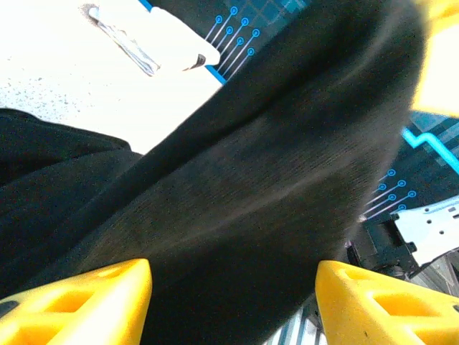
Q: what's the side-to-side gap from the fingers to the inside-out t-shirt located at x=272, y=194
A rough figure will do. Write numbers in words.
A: Right one centimetre.
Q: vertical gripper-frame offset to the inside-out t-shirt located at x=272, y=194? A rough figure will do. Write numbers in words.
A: Up three centimetres.
